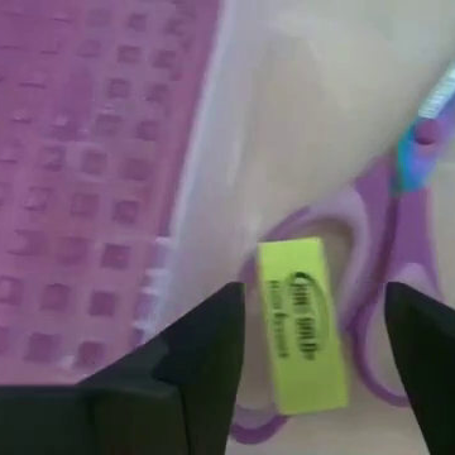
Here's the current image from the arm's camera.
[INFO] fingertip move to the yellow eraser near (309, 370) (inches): left by 0.1; down by 0.8; back by 0.1
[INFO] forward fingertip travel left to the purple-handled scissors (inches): 1.5
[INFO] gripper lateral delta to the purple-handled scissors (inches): right by 0.9
